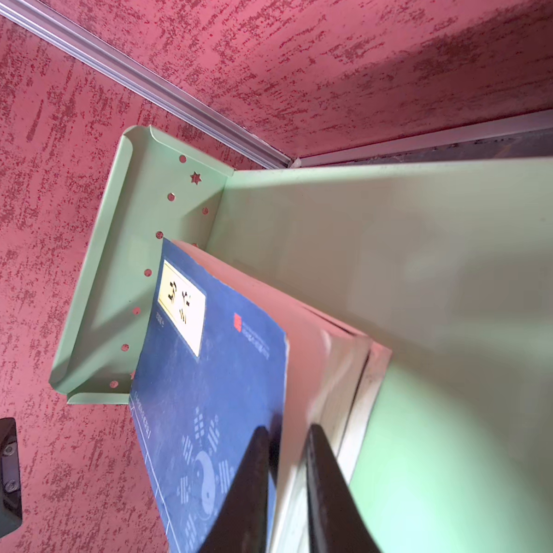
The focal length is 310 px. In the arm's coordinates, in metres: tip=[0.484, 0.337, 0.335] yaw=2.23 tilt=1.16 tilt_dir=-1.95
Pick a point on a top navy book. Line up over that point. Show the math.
Top navy book: at (209, 383)
Where the gripper would land: (284, 447)
Gap right in the picture ≈ -0.052 m
Gap up in the picture ≈ 0.023 m
Picture right, in the arm's axes = (cos(yaw), sin(yaw)) = (cos(2.23), sin(2.23)) = (-0.612, 0.790)
Picture up, in the arm's axes = (-sin(yaw), cos(yaw)) = (-0.790, -0.612)
Move = gap right * picture right + gap up * picture up = -0.052 * (-0.612, 0.790) + 0.023 * (-0.790, -0.612) = (0.014, -0.055) m
Target = tip + move = (0.484, 0.337) + (0.014, -0.055) = (0.498, 0.282) m
Length of the move = sqrt(0.014^2 + (-0.055)^2) = 0.057 m
Already lined up (within 0.02 m)? 0.057 >= 0.02, so no
